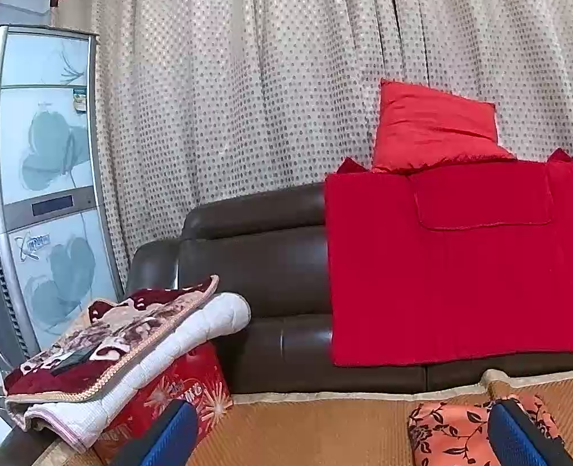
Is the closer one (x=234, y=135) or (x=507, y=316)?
(x=507, y=316)

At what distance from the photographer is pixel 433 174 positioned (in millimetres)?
872

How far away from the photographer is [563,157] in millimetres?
904

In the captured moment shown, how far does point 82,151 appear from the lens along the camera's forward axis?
45.60 inches

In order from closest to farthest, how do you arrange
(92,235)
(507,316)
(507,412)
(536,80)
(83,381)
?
(507,412)
(83,381)
(507,316)
(536,80)
(92,235)

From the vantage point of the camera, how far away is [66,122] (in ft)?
3.54

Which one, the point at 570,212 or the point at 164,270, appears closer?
the point at 570,212

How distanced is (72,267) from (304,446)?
1011 millimetres

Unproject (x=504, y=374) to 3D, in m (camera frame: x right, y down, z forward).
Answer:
(0.477, 0.298, 0.610)

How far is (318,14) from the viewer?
3.406 feet

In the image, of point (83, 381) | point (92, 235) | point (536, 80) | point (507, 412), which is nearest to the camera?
point (507, 412)

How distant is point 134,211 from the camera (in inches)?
51.01

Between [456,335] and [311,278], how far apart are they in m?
0.38

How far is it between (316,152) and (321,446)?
87.5cm

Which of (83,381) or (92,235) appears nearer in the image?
(83,381)

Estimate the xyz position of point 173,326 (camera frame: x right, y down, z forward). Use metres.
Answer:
(-0.209, 0.160, 0.595)

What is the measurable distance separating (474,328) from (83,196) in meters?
1.34

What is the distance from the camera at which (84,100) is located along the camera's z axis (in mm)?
1154

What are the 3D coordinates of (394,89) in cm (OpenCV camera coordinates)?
(33.3, -49.0, 105.2)

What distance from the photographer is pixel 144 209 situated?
1285 mm

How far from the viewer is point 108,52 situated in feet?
3.92

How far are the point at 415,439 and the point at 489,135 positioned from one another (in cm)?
95.4

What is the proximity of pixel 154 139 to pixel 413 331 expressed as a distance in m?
1.09
